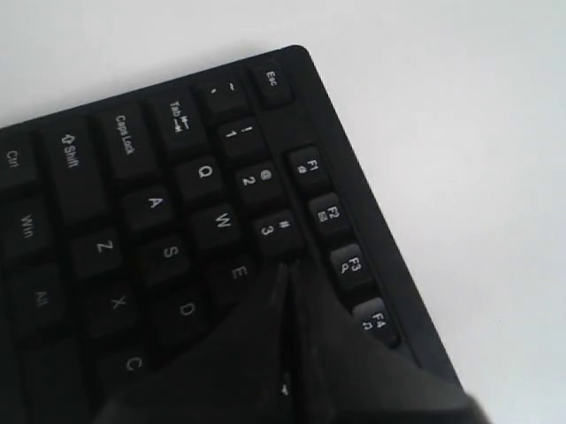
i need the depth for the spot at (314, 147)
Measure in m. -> 0.161 meters
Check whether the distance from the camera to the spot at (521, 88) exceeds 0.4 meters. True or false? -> False
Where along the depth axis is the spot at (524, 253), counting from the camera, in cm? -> 18.0 centimeters
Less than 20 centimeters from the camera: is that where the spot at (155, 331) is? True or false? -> True
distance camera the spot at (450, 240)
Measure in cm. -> 17.8 centimeters
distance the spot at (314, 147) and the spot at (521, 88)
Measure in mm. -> 112 millimeters
